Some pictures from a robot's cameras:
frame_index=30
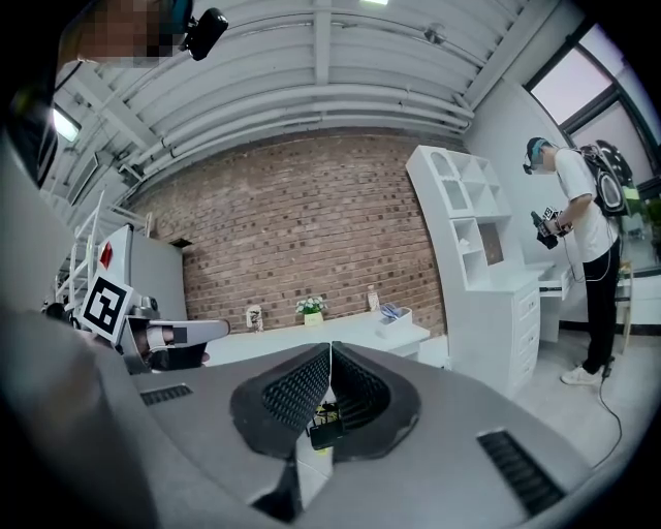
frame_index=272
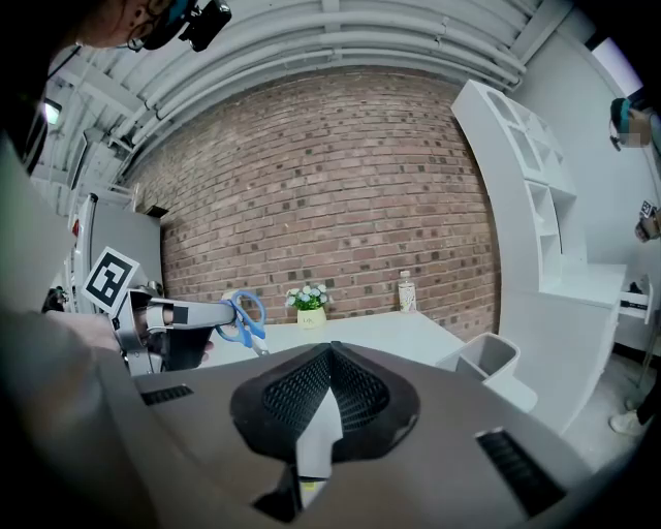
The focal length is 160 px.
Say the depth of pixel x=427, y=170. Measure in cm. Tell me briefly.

About 66.9 centimetres from the camera.

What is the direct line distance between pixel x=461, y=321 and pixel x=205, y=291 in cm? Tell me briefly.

Roughly 146.0 centimetres.

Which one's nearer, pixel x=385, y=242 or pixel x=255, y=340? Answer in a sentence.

Pixel x=255, y=340 is in front.

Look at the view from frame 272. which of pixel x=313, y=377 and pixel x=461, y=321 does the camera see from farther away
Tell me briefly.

pixel x=461, y=321

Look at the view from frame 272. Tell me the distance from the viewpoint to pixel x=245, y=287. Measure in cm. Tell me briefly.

Estimated at 75.3 centimetres.

